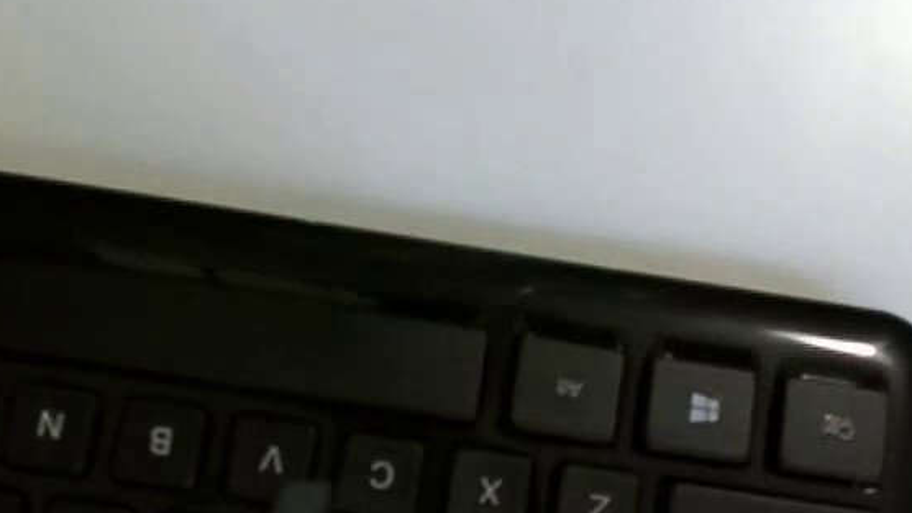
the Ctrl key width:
19mm
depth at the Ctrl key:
210mm
